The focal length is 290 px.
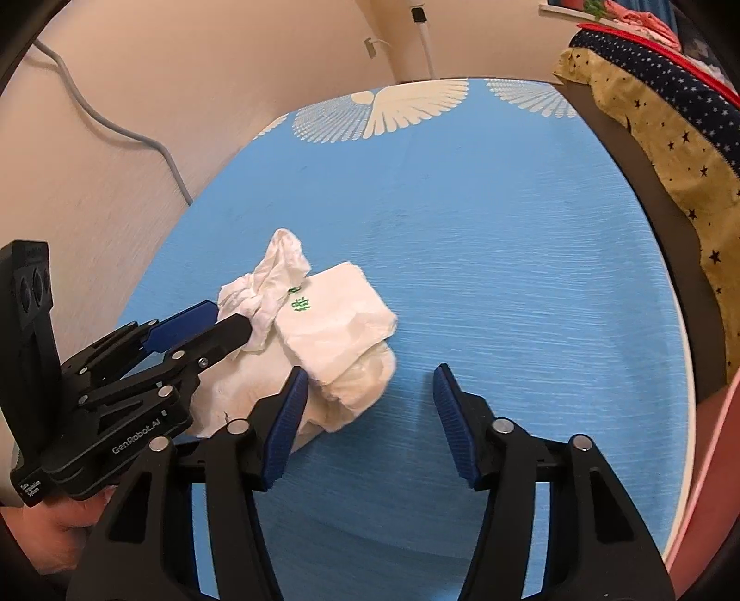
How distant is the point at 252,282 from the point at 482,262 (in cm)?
13.1

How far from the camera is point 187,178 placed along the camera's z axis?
0.285 meters

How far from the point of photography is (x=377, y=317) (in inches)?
5.28

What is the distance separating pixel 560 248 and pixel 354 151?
0.703 feet

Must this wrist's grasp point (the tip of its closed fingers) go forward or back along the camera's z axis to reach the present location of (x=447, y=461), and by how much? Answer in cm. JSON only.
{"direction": "back", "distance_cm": 2.6}

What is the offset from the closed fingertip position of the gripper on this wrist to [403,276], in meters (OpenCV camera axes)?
(0.018, -0.052, 0.030)

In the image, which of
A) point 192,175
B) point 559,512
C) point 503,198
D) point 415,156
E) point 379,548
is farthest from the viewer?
point 192,175

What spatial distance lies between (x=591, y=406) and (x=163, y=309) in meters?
0.317

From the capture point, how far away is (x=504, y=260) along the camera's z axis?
14.5cm

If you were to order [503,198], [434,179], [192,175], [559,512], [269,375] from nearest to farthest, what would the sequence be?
[559,512] < [269,375] < [503,198] < [434,179] < [192,175]

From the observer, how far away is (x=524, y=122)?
0.687ft

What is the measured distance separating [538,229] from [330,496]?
0.184 m

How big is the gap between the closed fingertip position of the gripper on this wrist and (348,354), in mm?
18

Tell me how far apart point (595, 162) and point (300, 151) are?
30.8 centimetres

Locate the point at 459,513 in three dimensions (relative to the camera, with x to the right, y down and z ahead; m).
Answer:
(0.037, 0.086, 0.089)

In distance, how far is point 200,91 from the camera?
0.845 ft

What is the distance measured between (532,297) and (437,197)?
0.323 feet

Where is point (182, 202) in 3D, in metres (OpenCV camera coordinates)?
(-0.237, -0.129, 0.288)

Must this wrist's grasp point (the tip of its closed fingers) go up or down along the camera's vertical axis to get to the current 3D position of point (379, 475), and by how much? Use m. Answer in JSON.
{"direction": "down", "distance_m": 0.038}

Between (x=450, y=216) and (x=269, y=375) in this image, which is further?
(x=450, y=216)

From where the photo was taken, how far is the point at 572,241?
135 millimetres

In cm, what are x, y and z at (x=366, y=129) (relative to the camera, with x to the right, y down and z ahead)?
(-0.3, -19.8, 28.1)

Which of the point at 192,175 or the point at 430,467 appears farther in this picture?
the point at 192,175

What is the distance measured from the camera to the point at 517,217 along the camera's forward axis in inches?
6.18

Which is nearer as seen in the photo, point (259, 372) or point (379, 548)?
point (379, 548)

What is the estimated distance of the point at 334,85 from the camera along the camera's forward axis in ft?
1.927

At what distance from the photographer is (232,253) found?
222 mm
